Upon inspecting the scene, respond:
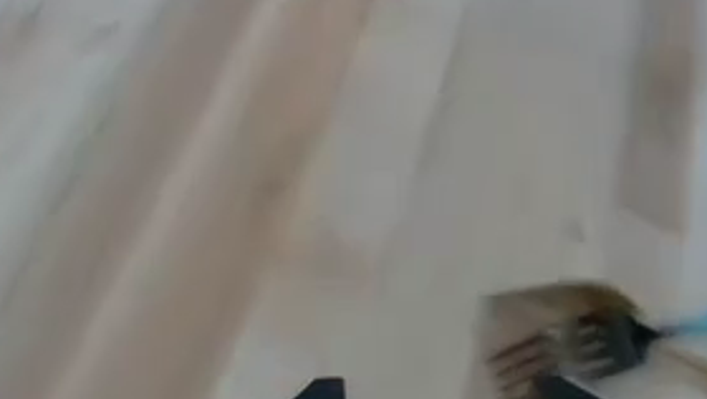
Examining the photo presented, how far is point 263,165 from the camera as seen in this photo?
0.326 m

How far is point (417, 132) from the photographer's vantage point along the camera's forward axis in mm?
361

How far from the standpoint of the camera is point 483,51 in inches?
15.76

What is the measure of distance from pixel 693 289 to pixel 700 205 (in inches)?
1.96

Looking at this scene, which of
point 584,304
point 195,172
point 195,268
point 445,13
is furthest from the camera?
point 445,13

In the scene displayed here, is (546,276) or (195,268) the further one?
(546,276)

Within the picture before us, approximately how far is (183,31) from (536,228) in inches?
6.74

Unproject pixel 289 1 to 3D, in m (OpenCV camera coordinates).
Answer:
(-0.029, -0.088, 0.375)

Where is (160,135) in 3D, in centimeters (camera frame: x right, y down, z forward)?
(-7.4, -2.4, 31.8)

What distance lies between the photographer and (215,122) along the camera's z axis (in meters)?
0.329

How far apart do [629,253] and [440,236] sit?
0.094m

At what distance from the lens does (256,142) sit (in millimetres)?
330

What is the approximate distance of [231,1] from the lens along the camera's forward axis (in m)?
0.364

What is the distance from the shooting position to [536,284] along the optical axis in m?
0.340

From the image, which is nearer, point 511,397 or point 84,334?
point 84,334

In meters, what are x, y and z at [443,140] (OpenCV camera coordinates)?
(0.039, -0.025, 0.363)

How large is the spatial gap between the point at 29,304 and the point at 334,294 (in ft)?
0.352

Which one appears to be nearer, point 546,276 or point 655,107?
point 546,276

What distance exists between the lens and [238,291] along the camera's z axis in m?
0.295

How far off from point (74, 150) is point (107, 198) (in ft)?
0.075

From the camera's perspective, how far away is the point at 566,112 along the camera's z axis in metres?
0.399

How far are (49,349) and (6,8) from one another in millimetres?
141

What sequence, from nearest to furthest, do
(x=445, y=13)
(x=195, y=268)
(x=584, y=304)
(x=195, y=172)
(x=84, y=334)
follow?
(x=84, y=334), (x=195, y=268), (x=195, y=172), (x=584, y=304), (x=445, y=13)
